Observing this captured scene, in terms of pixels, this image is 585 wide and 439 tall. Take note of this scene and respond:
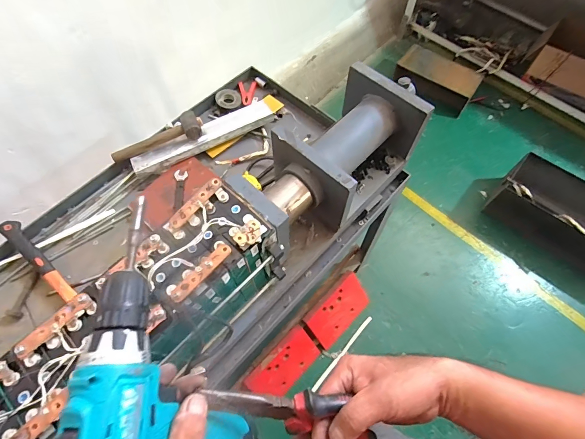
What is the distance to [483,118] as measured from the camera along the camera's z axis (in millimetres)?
1877

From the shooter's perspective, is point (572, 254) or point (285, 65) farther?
point (285, 65)

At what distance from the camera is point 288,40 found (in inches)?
70.28

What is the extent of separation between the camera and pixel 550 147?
1.886 metres

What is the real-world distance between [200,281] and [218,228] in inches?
3.60

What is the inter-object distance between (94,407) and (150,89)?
1366 millimetres

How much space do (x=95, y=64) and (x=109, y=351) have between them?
1.238m

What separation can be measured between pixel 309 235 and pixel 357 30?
1.664 metres

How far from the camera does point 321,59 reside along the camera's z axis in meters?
1.865

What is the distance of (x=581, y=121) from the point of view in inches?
71.50

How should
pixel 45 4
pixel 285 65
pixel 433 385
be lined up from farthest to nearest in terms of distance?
pixel 285 65
pixel 45 4
pixel 433 385

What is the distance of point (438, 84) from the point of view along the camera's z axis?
5.931ft

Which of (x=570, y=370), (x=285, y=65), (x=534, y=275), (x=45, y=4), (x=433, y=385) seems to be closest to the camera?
(x=433, y=385)

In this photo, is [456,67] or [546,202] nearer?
[546,202]

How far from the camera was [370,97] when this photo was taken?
730 millimetres

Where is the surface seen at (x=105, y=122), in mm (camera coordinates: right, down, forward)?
(-729, -377, 1334)

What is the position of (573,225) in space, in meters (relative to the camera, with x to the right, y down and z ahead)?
(1.137, 0.023, 1.384)

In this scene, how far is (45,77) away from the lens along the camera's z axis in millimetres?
1087

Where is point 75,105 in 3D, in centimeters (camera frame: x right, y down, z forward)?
(-77.2, -40.5, 121.5)

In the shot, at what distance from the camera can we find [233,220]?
550 mm

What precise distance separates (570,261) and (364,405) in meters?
1.628

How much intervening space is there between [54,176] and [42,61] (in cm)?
44.0

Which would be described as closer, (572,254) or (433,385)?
(433,385)
